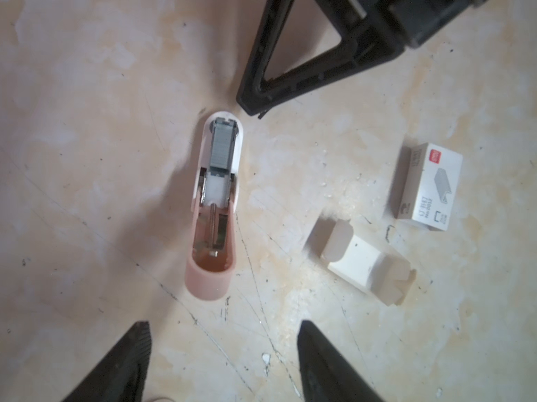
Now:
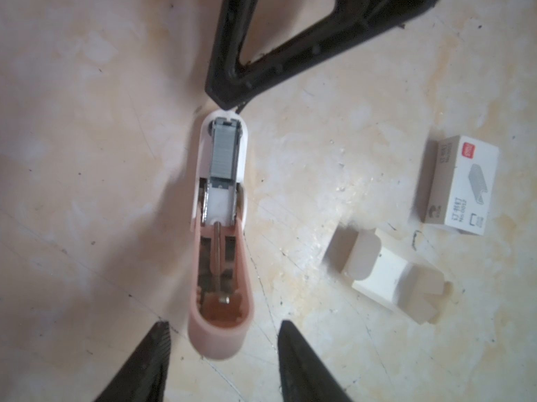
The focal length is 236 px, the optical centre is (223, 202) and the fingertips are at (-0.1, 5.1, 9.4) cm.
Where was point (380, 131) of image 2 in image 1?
[360, 136]
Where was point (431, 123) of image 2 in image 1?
[406, 132]
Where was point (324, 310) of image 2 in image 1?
[304, 290]
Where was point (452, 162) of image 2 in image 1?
[420, 165]
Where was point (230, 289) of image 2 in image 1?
[220, 252]
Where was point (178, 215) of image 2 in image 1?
[181, 198]
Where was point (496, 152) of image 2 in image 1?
[460, 159]
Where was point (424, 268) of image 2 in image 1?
[395, 258]
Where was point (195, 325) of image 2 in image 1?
[191, 271]
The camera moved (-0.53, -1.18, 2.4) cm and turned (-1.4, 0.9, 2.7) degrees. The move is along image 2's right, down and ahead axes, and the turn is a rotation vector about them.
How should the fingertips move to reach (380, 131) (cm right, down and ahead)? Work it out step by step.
In image 1: (360, 136)
Lens distortion: small
Corrected for the turn = (360, 136) rotated by (1.4, -0.9, -2.7) degrees = (353, 124)
Disparity in x = 353 - 380 = -27 px
Pixels from centre = 353 - 223 = 130 px
Depth = (focal length · move right - pixels from centre · move ahead) / disparity = (236 · (-0.53) - 130 · 2.4) / (-27) = (-125.08 - 312) / (-27) = -437.08 / (-27) = 16.2 cm
Right of the camera ≈ 10.9 cm
Down from the camera ≈ -4.6 cm
From the fingertips = (right, down, depth) - fingertips = (10.9, -4.6, 16.2) - (-0.1, 5.1, 9.4) = (11.0, -9.7, 6.8) cm
Between the fingers? no
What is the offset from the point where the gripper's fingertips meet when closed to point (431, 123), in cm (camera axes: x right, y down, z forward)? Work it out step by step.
In image 1: (406, 132)
Lens distortion: small
Corrected for the turn = (406, 132) rotated by (1.4, -0.9, -2.7) degrees = (398, 118)
Disparity in x = 398 - 431 = -33 px
Pixels from centre = 398 - 223 = 175 px
Depth = (focal length · move right - pixels from centre · move ahead) / disparity = (236 · (-0.53) - 175 · 2.4) / (-33) = (-125.08 - 420) / (-33) = -545.08 / (-33) = 16.5 cm
Right of the camera ≈ 14.6 cm
Down from the camera ≈ -5.2 cm
From the fingertips = (right, down, depth) - fingertips = (14.6, -5.2, 16.5) - (-0.1, 5.1, 9.4) = (14.7, -10.3, 7.1) cm
Between the fingers? no
